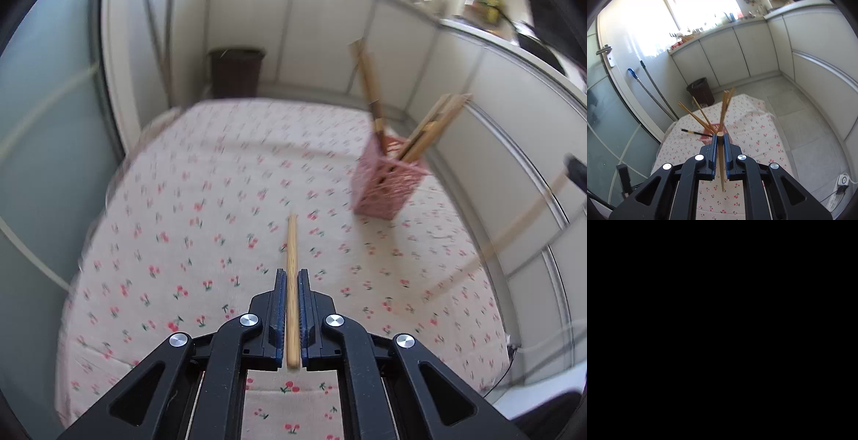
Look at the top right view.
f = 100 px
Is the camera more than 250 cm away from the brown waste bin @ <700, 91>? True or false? False.
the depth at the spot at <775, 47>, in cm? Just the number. 91.3
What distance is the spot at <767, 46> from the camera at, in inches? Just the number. 37.3
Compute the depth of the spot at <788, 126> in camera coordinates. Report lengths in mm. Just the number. 613
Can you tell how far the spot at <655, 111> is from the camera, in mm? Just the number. 725
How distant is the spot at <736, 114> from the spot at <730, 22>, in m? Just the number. 1.390
